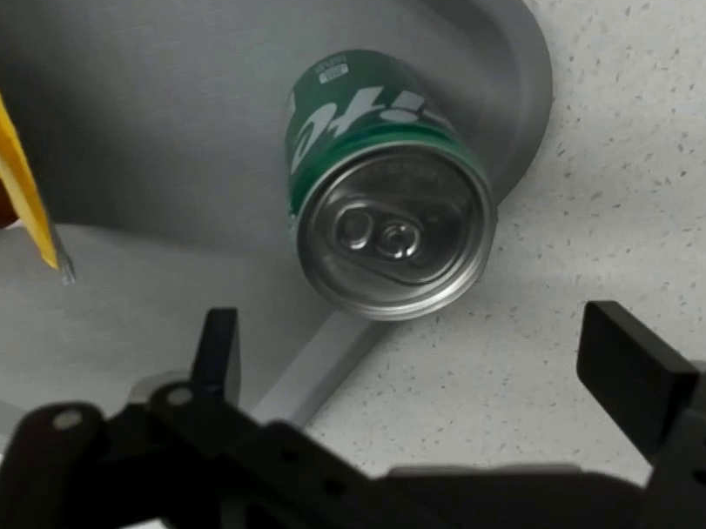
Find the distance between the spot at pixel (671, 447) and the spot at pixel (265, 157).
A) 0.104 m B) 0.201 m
B
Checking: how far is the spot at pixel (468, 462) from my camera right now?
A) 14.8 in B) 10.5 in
A
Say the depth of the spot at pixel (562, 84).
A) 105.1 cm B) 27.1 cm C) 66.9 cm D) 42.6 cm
B
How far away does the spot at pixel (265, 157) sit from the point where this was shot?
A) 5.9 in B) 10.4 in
B
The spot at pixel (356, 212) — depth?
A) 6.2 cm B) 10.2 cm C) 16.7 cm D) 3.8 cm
C
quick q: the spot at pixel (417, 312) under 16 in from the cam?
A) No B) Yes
B
